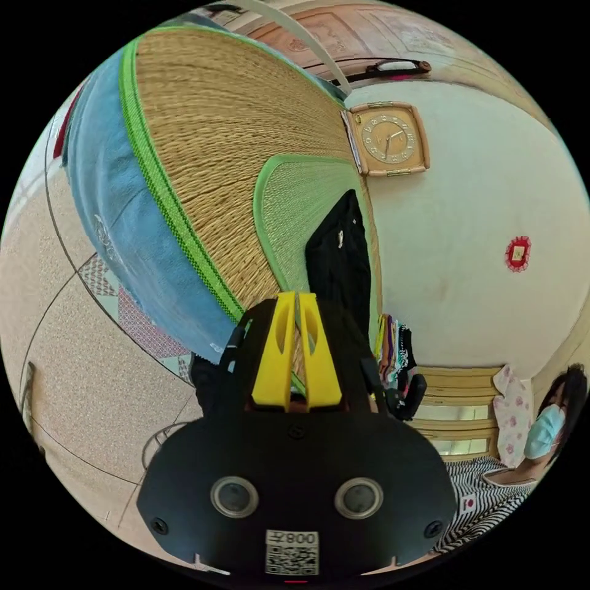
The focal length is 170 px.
Is pixel (313,154) nearer to the camera than pixel (219,216), or the other way round?
A. pixel (219,216)
B. pixel (313,154)
Answer:
A
Find the distance between pixel (370,238) and the camera.
A. 957 millimetres
B. 453 millimetres
Answer:
A
how far away is pixel (408,193) from the camera in this shot
A. 1775 millimetres
B. 7303 millimetres
C. 3601 millimetres
D. 875 millimetres
Answer:
D
depth of pixel (160,263)
A. 143 millimetres
B. 275 millimetres
C. 529 millimetres
D. 74 millimetres
Answer:
A
Determine whether pixel (219,201) is positioned at a distance of less than 400 millimetres from the camera.
A. Yes
B. No
Answer:
A
What is the distance between the camera and pixel (226,276)?
A. 59 millimetres
B. 172 millimetres
C. 120 millimetres
D. 84 millimetres
Answer:
B
